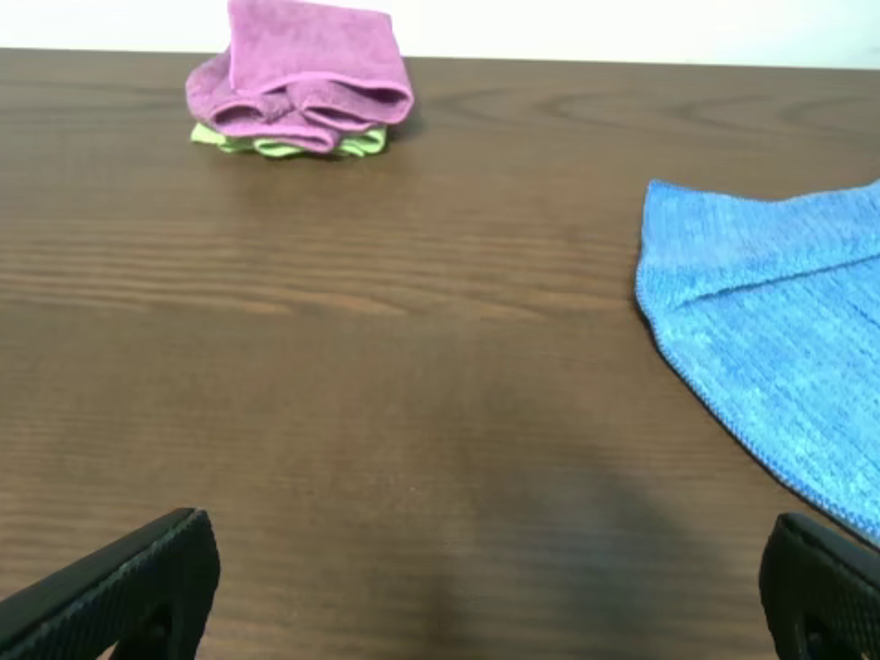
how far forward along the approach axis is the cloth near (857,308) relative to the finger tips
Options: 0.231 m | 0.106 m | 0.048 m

0.231 m

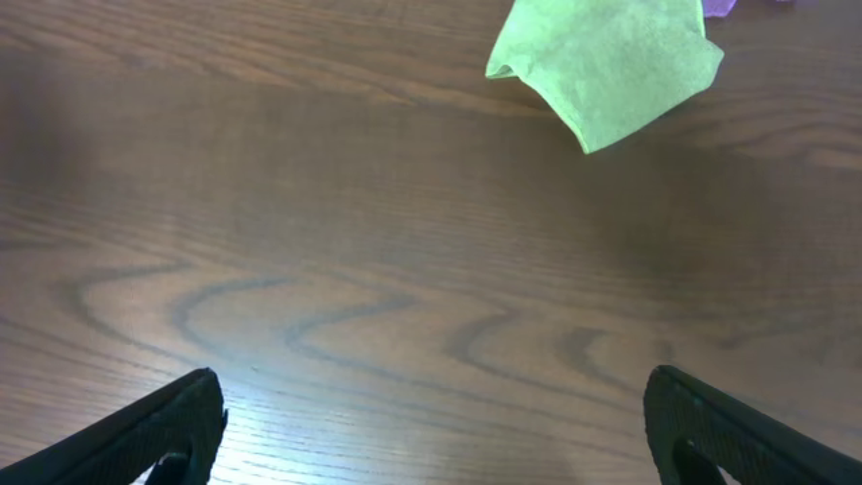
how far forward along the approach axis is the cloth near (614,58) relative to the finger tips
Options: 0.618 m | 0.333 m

0.333 m

